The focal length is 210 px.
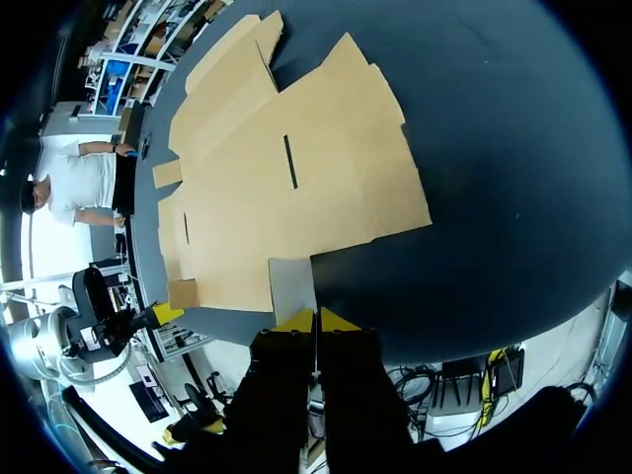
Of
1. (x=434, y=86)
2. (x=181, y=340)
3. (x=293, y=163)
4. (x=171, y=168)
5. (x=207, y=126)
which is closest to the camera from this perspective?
(x=434, y=86)

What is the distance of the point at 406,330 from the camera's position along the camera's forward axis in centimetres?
10.8

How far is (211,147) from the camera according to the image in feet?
0.655

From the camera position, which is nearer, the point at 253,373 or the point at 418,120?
the point at 253,373

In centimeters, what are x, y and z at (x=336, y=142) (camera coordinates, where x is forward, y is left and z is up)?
(12.1, -1.1, 5.9)

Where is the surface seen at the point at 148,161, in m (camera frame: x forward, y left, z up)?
(0.402, 0.466, 0.208)

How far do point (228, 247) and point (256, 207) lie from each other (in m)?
0.056

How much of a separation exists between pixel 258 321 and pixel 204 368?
3.069 meters

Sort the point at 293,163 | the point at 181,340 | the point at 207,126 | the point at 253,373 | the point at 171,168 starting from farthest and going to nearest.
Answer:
the point at 181,340, the point at 171,168, the point at 207,126, the point at 293,163, the point at 253,373

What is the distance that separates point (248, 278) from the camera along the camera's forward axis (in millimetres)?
174

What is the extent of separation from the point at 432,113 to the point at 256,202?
14.2cm

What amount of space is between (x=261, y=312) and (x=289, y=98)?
18.3cm

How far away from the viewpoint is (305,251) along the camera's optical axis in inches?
5.48

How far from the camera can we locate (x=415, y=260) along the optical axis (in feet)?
0.340

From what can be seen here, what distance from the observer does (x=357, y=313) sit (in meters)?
0.124

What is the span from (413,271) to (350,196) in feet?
0.184

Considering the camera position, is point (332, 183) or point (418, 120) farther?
point (332, 183)

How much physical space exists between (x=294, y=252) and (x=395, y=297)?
0.074 meters

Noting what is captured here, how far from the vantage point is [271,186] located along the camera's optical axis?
6.02 inches

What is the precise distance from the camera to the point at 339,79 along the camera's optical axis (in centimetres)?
10.6

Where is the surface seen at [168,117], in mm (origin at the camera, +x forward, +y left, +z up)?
(319, 339, 272)

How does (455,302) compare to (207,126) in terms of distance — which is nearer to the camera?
(455,302)

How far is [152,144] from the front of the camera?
15.34 inches
